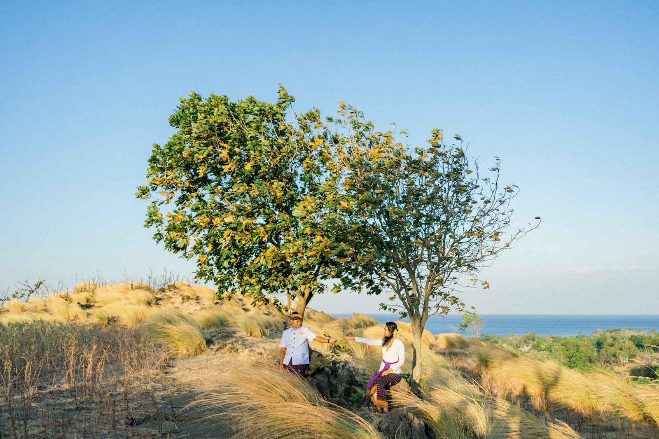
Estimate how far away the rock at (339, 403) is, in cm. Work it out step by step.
Edge pixels: (327, 398), (349, 406)
Real span ≈ 39.6 cm
Apparent span = √((349 - 327)² + (406 - 398)²) = 23 px
Focal length ≈ 480 px
Depth = focal length × real span / apparent span = 480 × 39.6 / 23 = 826.4 cm
